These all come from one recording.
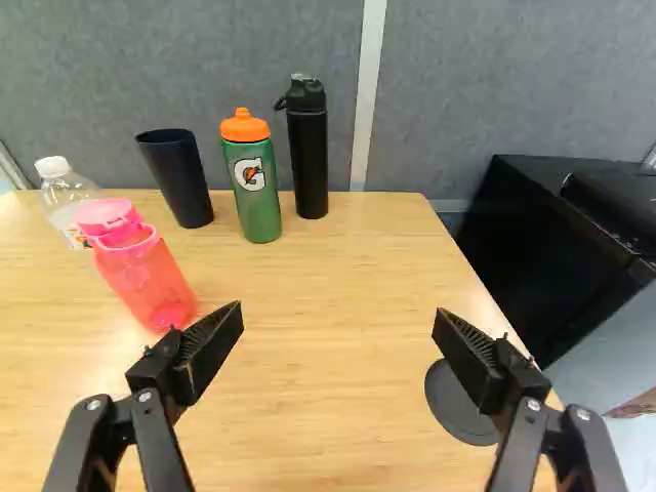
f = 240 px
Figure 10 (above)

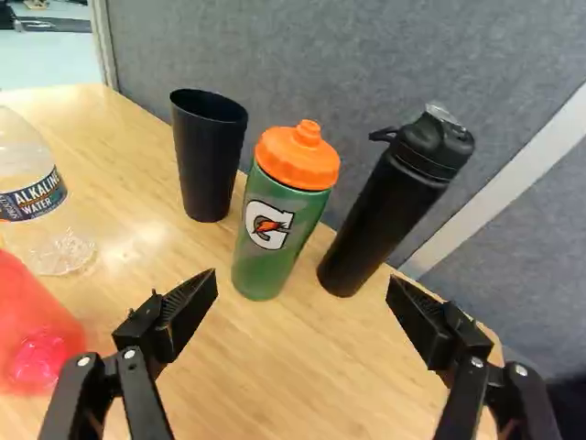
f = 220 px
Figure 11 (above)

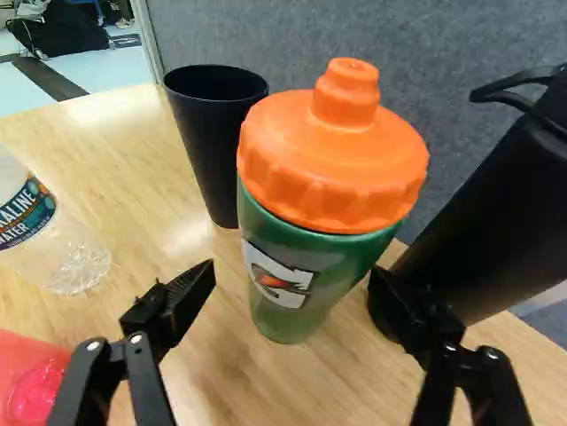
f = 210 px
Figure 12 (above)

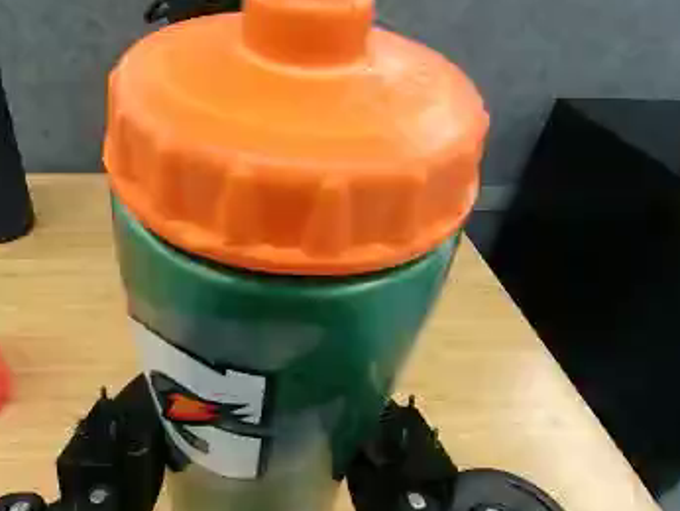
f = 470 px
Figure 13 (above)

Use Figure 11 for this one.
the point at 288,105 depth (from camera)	384 millimetres
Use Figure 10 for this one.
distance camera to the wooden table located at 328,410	261 millimetres
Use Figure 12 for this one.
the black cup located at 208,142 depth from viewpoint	187 millimetres
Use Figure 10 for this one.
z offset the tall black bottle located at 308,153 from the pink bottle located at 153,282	186 millimetres
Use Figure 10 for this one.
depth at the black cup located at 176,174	422 millimetres
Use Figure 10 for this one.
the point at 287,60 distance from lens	486 millimetres
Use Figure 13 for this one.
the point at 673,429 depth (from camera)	515 millimetres
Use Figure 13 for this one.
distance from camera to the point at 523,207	791 millimetres
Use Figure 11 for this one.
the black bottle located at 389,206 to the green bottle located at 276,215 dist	116 millimetres
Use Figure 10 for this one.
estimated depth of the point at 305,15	444 millimetres
